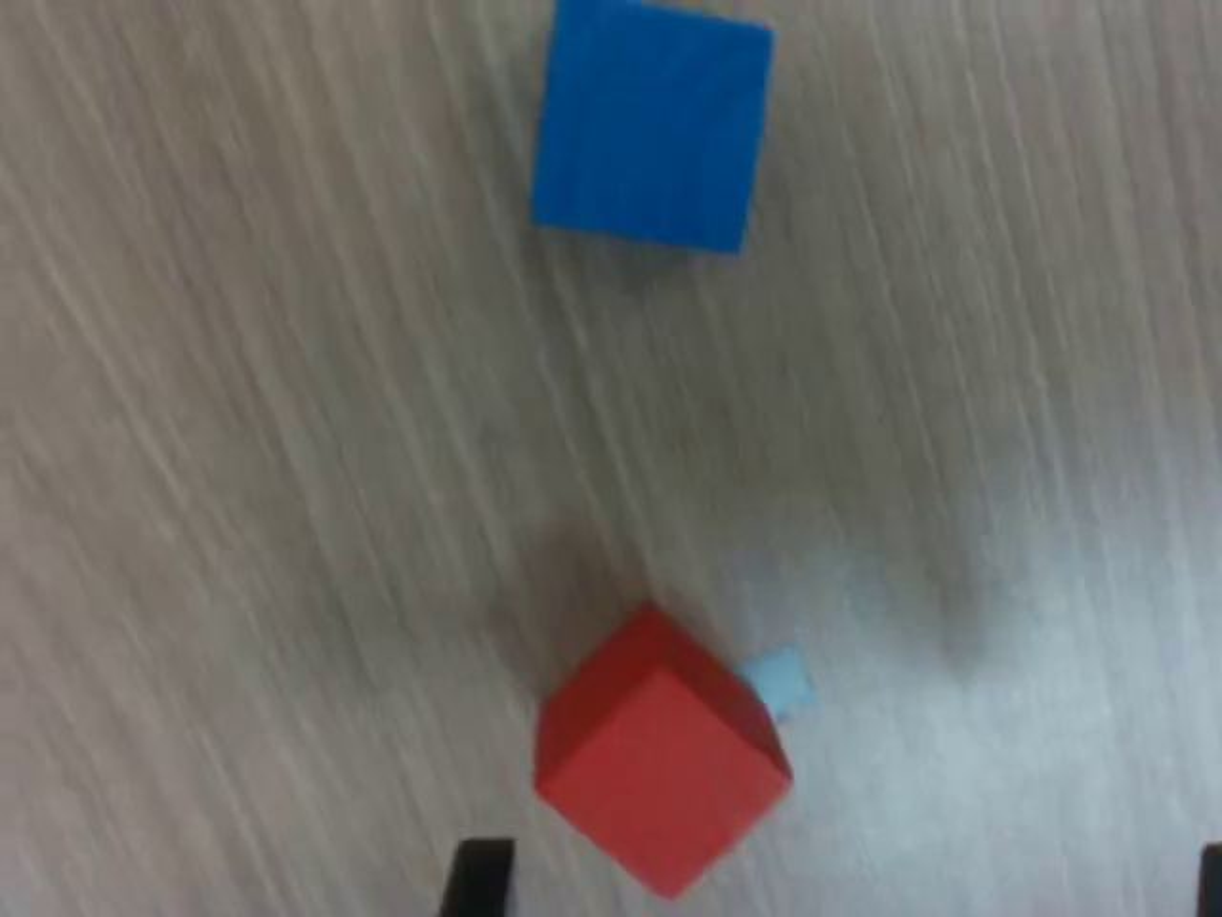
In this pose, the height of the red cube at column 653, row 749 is 26 mm.
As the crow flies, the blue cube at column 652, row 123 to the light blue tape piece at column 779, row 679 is 89 mm.
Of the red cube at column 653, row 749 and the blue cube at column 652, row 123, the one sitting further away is the red cube.
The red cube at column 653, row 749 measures 33 mm across.
